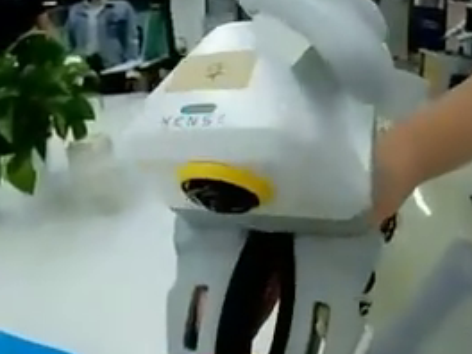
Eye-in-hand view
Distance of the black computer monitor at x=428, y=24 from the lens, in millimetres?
4658
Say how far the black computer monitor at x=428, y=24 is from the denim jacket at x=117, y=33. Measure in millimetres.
4499
